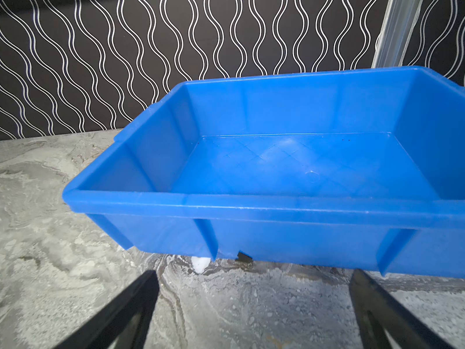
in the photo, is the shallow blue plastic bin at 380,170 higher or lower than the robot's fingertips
higher
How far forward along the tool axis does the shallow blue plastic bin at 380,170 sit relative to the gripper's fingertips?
17.1cm
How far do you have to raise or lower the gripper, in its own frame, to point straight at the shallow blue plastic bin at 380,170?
3.2cm down
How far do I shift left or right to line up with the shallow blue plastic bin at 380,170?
17.4cm to the right
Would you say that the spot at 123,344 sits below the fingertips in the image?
yes
